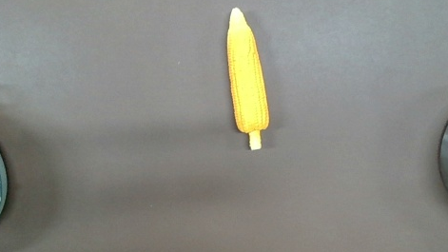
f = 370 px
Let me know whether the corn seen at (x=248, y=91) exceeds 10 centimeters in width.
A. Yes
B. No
B

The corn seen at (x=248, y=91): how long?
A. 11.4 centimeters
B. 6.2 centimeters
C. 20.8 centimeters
C

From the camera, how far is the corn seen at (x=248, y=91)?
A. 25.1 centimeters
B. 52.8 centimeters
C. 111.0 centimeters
B

